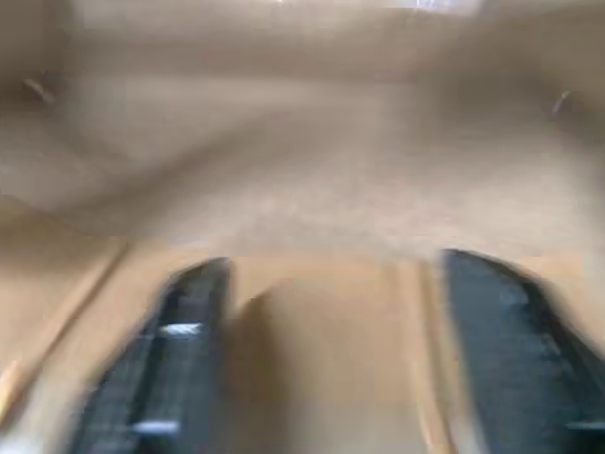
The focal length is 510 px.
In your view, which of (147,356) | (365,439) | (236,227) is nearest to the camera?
(147,356)

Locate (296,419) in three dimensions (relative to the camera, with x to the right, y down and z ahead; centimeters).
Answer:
(-0.1, 3.9, 10.4)

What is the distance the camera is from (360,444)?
99 mm

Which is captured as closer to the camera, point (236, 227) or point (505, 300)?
point (505, 300)

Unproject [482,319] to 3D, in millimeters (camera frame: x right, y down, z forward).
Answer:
(30, 16, 88)

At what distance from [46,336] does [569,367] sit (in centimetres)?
10.1

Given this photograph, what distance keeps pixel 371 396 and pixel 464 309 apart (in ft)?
0.084

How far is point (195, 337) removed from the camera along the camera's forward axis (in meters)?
0.075

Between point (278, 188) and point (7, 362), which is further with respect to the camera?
point (278, 188)

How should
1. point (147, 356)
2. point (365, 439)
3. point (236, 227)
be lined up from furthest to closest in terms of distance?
point (236, 227)
point (365, 439)
point (147, 356)

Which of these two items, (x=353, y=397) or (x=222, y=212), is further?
(x=222, y=212)

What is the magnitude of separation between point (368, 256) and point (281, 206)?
0.030m

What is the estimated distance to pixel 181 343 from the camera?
73mm

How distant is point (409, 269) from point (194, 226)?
0.059m

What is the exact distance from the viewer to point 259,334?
0.344 feet

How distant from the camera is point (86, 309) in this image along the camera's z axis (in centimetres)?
11.2

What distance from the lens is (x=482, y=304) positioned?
89 millimetres

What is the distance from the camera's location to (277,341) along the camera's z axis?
106 millimetres

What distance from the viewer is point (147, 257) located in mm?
126

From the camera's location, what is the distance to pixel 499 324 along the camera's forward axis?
83 millimetres

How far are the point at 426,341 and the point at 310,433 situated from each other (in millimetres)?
30

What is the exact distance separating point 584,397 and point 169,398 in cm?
5.4

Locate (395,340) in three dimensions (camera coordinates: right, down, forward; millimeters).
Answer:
(20, 25, 112)
